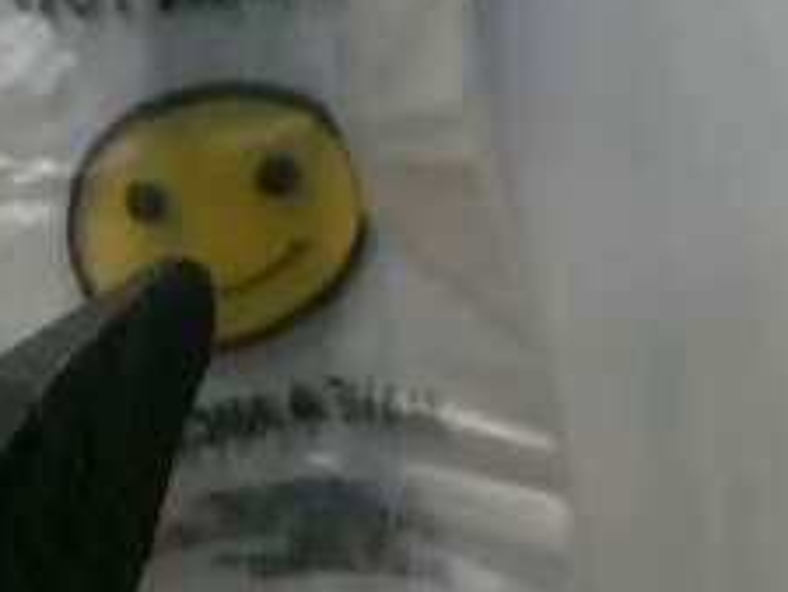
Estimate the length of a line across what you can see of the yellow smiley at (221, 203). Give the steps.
Actual size ≈ 12.5 cm
Opposite edges: (91, 151), (354, 258)
Size in the image = √((354 − 91)² + (258 − 151)²) = 284 px
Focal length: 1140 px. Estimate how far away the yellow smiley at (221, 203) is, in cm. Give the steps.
Distance = focal length × actual size / size in the image = 1140 × 12.5 / 284 = 50.2 cm
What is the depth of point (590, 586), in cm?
60.0
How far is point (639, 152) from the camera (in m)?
0.537
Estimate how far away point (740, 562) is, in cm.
58.7
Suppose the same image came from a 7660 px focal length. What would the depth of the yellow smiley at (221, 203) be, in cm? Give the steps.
Distance = focal length × actual size / size in the image = 7660 × 12.5 / 284 = 337.1 cm
